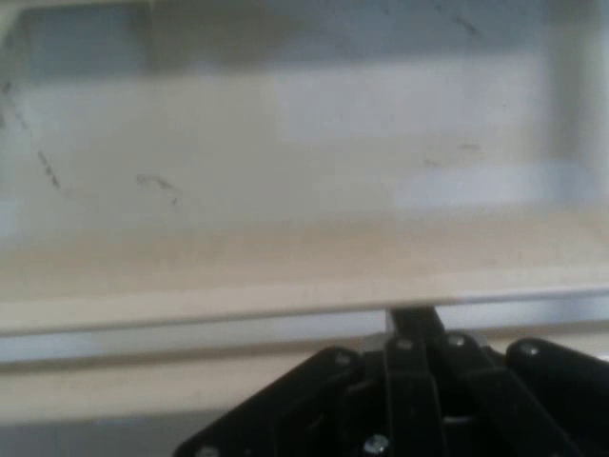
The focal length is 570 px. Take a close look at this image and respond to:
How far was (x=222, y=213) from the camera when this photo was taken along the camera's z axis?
33.0 cm

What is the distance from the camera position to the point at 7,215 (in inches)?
12.97

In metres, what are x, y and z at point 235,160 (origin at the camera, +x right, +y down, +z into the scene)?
(-0.041, -0.040, 0.337)

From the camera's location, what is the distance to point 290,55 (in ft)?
1.165

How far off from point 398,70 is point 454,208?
0.092 metres

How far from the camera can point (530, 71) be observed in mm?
354

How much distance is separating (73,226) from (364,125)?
0.178 metres

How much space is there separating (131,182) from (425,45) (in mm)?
196

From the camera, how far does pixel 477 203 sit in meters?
0.333

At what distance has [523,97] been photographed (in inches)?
13.77

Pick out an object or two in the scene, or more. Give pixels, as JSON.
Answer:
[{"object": "pale handle bar", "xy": [239, 286]}, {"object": "glass", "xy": [285, 143]}]

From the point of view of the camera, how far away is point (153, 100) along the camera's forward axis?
0.346 meters

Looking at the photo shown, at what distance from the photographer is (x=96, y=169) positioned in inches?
13.18

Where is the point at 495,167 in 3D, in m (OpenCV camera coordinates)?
(0.111, -0.036, 0.338)

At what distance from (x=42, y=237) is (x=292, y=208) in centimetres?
14.3
